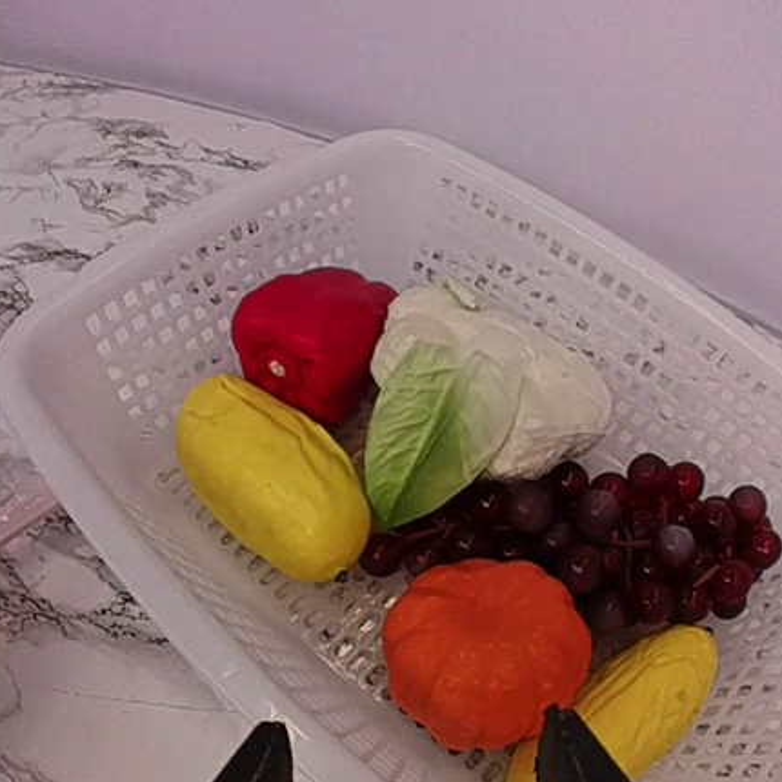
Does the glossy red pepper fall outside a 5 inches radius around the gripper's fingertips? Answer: yes
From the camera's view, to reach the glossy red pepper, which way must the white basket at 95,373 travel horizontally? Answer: right
